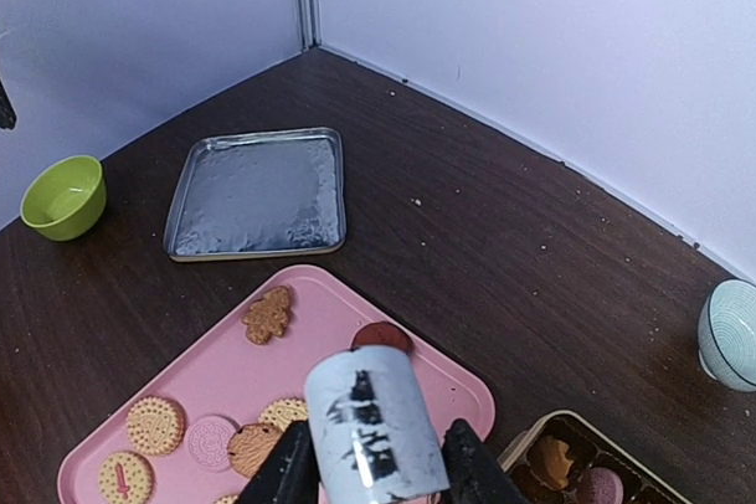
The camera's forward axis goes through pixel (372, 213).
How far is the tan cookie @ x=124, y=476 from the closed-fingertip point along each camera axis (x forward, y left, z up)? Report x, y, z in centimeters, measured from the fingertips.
[14.4, 18.8, -14.4]
